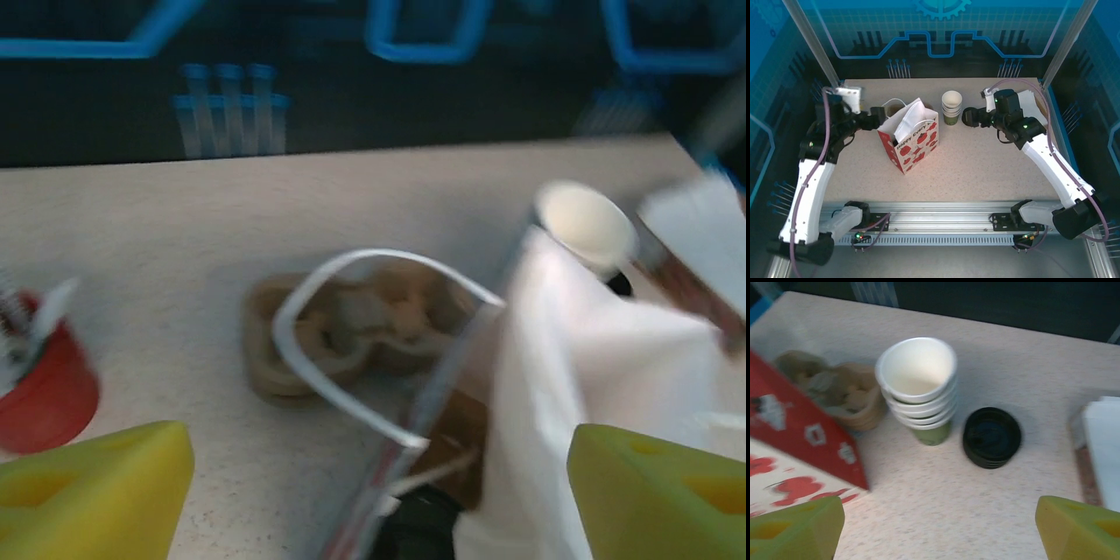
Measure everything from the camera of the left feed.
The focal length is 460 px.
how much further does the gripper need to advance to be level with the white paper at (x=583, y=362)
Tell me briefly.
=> The white paper at (x=583, y=362): 16.6 cm.
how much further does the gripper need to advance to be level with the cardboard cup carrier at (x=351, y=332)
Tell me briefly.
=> The cardboard cup carrier at (x=351, y=332): 26.6 cm.
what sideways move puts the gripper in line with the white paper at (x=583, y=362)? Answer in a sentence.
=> It comes to 12.9 cm right.
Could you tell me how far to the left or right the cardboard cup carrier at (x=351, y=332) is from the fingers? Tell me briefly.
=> Just about 2.5 cm left.
